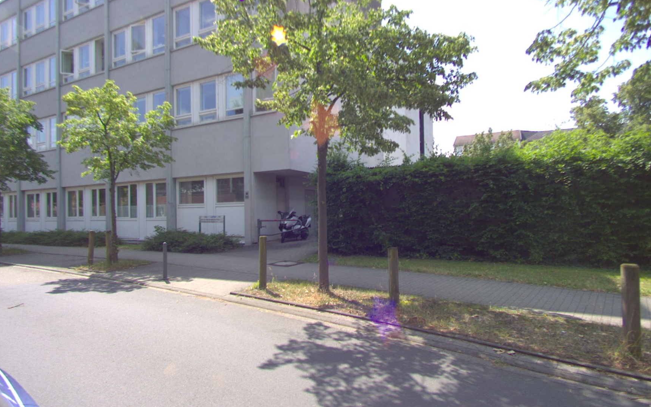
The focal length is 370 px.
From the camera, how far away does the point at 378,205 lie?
11.9 meters

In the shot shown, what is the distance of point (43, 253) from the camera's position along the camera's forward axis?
574 inches

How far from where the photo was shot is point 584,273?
25.0 feet

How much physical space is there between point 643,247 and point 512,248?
2.60 m

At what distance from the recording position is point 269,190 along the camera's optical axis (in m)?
16.2

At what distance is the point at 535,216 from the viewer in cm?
924

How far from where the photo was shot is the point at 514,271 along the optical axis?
7.89m

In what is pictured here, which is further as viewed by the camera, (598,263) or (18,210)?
(18,210)

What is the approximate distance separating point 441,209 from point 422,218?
617 mm

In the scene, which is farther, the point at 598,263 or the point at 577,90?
the point at 598,263

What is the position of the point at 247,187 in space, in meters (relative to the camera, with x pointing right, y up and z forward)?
(-3.20, 0.64, 15.17)

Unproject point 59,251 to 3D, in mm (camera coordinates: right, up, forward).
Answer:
(-11130, -1957, 15213)

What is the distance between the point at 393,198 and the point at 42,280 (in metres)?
9.90

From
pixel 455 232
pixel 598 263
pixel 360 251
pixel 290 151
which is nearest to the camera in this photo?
pixel 598 263

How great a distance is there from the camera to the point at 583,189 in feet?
29.2

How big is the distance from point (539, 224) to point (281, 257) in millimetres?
6805

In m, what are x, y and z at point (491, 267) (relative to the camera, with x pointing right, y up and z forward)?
(3.71, -1.39, 8.58)

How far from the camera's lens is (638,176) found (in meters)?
8.31

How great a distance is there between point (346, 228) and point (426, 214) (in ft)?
7.76

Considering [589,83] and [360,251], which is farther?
[360,251]

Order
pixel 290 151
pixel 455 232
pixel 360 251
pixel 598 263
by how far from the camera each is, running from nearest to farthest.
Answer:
pixel 598 263
pixel 455 232
pixel 360 251
pixel 290 151

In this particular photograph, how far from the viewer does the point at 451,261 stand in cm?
955

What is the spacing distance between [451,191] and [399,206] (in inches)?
57.6
